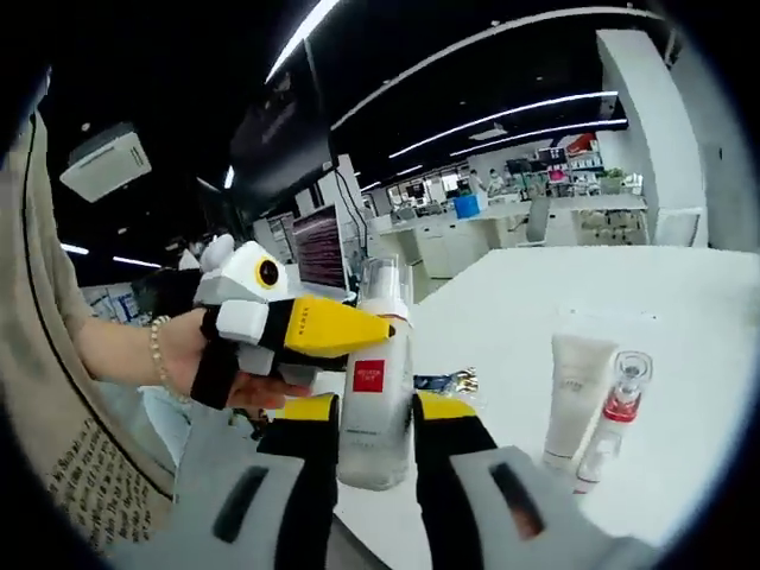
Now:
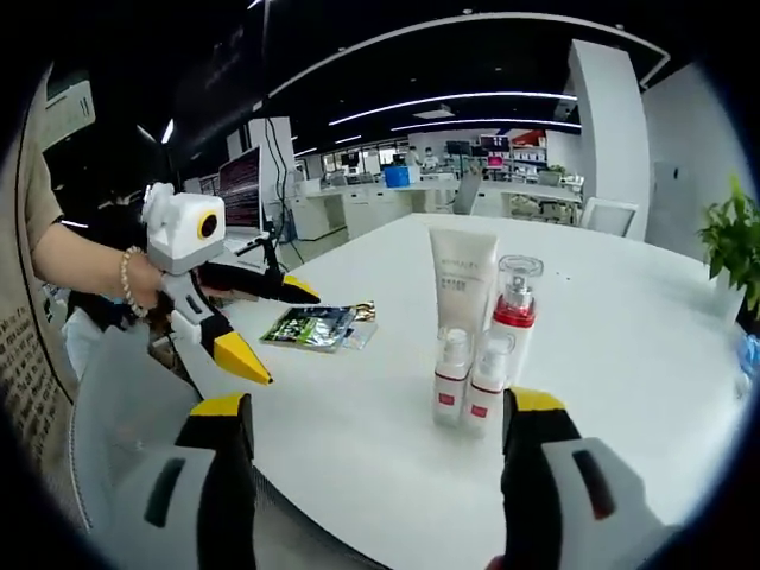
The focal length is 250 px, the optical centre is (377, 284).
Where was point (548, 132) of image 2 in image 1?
[597, 133]
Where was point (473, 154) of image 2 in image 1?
[533, 170]
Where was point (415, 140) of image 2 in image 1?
[474, 163]
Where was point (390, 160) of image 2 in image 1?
[454, 187]
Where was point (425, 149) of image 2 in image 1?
[489, 172]
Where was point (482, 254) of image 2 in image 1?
[600, 358]
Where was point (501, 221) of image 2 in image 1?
[580, 251]
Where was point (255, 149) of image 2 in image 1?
[330, 206]
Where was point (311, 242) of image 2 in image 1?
hidden
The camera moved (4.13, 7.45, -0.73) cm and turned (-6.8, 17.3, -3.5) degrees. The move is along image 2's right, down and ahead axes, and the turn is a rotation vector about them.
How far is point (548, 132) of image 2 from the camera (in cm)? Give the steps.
Same point in image 1: (597, 133)
Lens distortion: too large to triangulate
Depth ≈ 366.1 cm
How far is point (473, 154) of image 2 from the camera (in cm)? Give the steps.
Same point in image 1: (533, 170)
Lens distortion: too large to triangulate
Depth ≈ 440.0 cm
